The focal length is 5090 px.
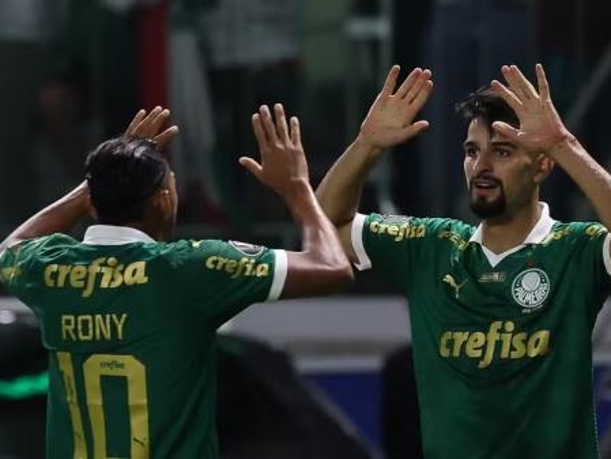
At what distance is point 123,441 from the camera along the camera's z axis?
13.8 metres

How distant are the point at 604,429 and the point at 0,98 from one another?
143 inches

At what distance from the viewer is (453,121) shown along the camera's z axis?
1060 inches

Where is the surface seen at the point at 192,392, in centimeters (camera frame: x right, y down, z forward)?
(-31, 44, 1378)

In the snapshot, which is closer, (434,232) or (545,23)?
(434,232)

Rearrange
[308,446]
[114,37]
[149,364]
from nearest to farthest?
[149,364]
[308,446]
[114,37]

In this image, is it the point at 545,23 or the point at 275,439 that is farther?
the point at 545,23

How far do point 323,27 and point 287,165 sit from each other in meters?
13.2

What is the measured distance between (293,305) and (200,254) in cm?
1287

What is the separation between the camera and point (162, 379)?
13705mm

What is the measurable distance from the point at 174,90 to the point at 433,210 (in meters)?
1.69

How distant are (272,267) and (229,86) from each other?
1307cm

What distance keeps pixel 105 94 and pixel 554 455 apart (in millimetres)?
12424

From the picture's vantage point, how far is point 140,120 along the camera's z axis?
49.7 feet

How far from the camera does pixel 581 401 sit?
14.4 meters

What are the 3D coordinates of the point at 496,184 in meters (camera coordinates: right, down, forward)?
(0.55, -0.13, 14.63)

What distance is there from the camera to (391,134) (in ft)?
49.2

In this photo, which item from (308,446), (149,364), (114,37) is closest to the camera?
(149,364)

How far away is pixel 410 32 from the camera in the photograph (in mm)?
26950

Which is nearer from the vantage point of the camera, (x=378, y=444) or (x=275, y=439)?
(x=275, y=439)

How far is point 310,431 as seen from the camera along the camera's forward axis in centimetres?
1950

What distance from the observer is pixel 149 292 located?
45.2 feet

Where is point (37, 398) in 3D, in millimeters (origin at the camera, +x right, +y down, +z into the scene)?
(-1018, 641, 19334)
